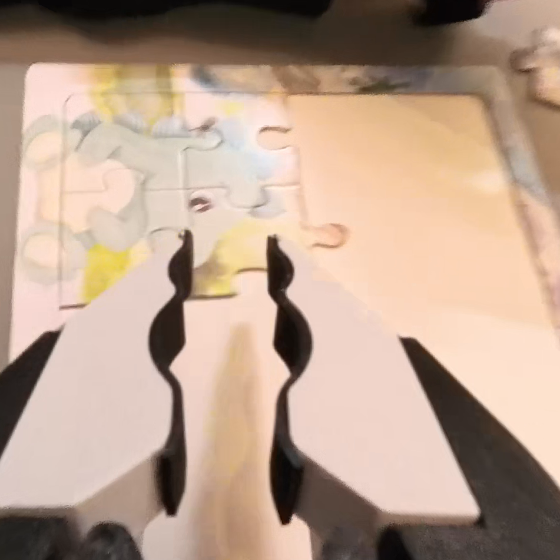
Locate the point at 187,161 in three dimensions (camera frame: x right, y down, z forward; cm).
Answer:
(-3.9, -4.8, 18.9)

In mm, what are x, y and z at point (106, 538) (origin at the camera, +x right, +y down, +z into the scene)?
(-22, 32, 57)

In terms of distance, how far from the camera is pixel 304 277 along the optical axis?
4.42 inches

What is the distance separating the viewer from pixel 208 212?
0.600ft

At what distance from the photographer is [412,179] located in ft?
0.681

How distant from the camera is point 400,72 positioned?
8.91 inches

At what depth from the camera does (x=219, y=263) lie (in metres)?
0.177

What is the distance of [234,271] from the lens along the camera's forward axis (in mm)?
177

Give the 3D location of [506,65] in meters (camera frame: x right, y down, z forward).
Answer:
(0.107, -0.104, 0.241)

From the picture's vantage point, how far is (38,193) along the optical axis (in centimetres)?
17.2

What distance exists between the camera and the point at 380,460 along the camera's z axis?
2.82 inches

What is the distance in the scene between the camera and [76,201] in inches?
6.83
